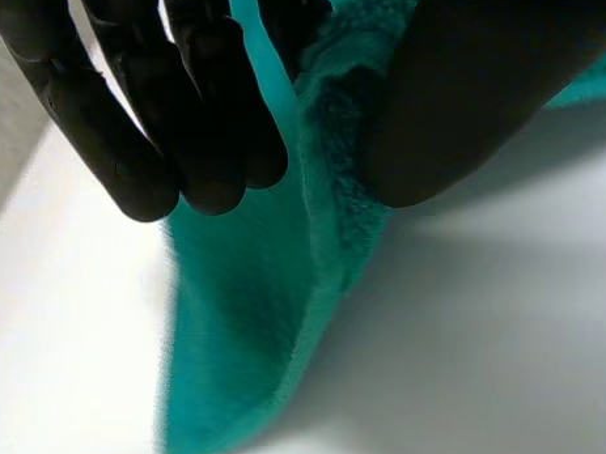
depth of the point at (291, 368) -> 155 mm.
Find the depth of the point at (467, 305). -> 135 mm.
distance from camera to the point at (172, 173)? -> 124 mm.
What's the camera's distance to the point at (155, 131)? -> 124 mm.
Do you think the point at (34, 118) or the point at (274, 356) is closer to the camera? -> The point at (274, 356).
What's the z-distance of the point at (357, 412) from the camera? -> 140 mm.
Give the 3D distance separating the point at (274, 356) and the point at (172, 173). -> 72 mm.
